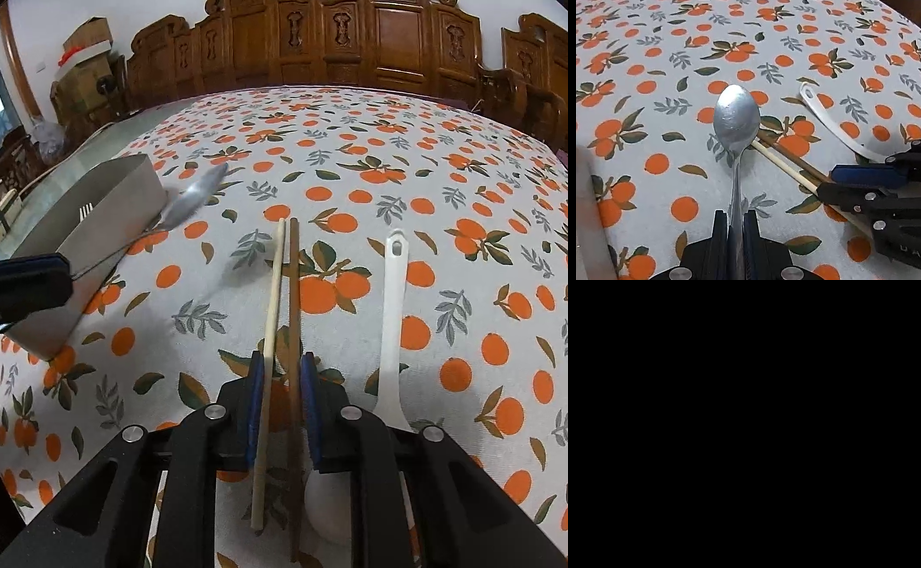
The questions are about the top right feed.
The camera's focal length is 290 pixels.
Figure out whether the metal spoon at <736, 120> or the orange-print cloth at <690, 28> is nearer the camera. The metal spoon, it seems.
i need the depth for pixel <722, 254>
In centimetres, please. That's 9.2 cm.
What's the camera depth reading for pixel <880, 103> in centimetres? 28.4 cm.
